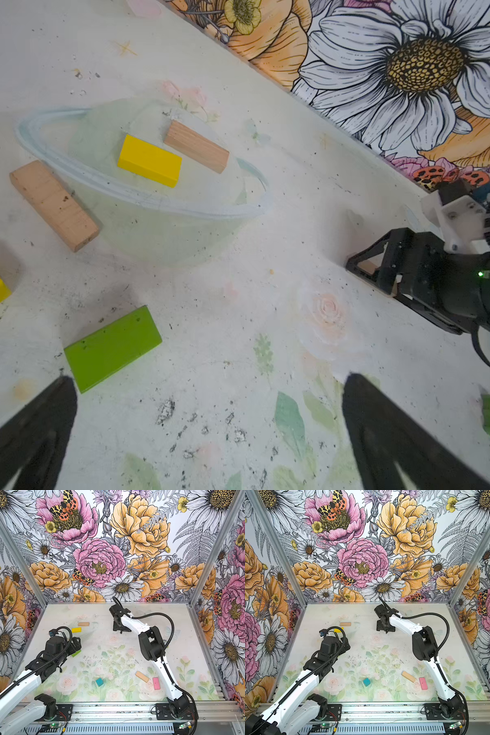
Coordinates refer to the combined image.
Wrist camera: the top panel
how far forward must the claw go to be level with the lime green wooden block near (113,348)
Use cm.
7.8

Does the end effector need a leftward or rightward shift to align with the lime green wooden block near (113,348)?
left

